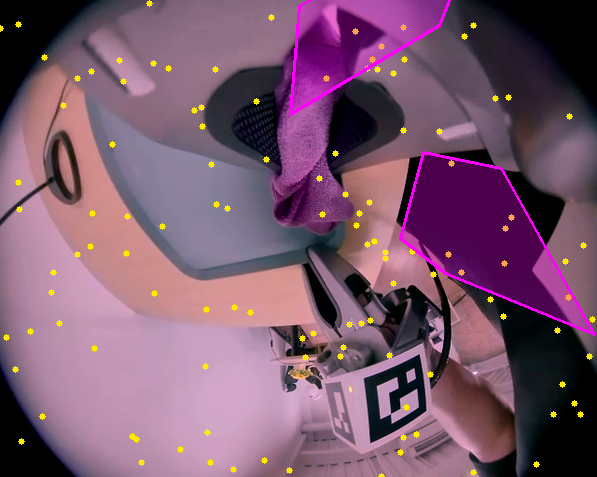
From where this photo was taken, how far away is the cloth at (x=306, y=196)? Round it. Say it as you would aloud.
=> Nine centimetres.
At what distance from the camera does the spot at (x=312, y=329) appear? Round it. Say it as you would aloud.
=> Sixty-one centimetres.
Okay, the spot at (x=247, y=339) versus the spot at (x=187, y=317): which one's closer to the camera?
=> The spot at (x=187, y=317).
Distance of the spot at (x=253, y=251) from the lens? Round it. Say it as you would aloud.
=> Eighteen centimetres.
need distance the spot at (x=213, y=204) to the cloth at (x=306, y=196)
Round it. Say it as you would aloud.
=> Ten centimetres.
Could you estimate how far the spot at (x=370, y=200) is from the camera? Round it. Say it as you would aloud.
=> Fourteen centimetres.
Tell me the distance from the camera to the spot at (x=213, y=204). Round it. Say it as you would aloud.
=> Thirteen centimetres.
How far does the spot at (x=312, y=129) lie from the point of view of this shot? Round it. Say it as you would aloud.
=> Eight centimetres.
